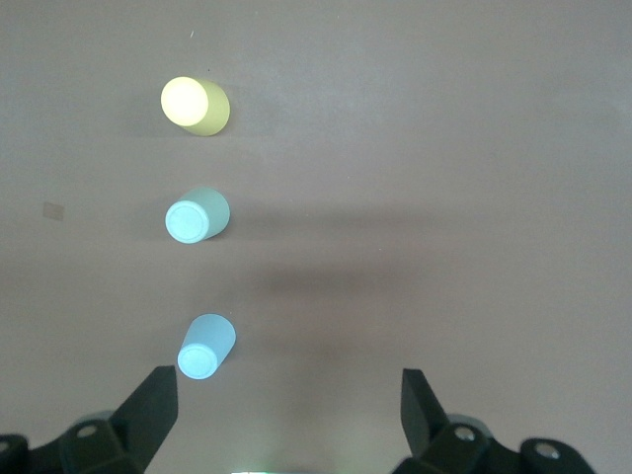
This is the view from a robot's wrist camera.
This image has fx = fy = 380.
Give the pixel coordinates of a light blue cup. [207, 346]
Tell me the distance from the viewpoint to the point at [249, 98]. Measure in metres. 0.53
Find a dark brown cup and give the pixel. Not in the image
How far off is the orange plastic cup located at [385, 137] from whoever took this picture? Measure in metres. No orange plastic cup in view
